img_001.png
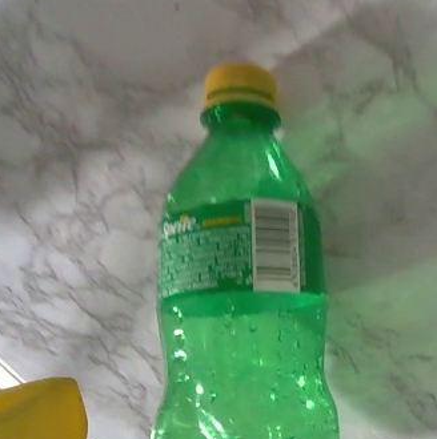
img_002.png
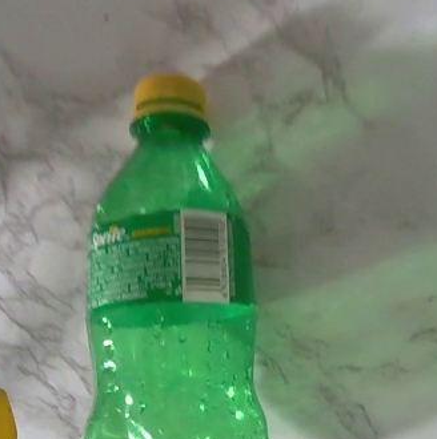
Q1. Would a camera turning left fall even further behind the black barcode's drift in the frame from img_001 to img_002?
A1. no

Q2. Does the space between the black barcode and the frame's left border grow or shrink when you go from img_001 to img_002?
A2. shrink

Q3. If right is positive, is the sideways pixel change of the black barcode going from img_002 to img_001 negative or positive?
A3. positive

